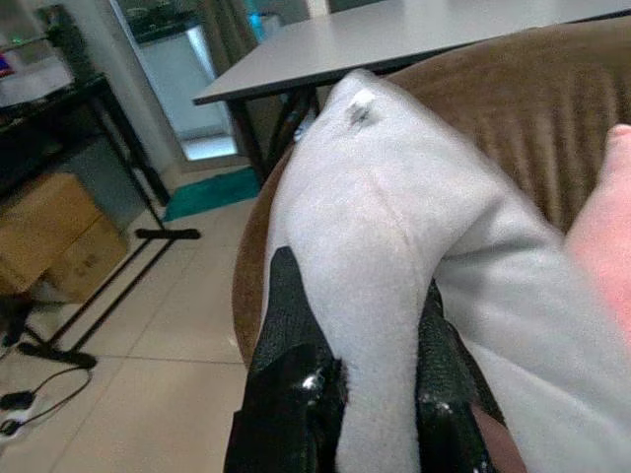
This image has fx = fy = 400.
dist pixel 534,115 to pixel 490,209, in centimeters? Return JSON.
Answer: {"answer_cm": 48.0}
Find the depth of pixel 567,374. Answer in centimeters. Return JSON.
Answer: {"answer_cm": 9.3}
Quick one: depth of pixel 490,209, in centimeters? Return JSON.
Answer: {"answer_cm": 9.7}
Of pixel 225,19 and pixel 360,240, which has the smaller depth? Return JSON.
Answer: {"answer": "pixel 360,240"}
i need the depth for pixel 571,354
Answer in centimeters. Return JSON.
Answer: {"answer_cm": 9.4}
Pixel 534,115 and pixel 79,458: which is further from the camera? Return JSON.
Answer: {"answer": "pixel 79,458"}
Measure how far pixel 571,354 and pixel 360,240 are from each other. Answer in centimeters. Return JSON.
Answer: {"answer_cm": 6.8}
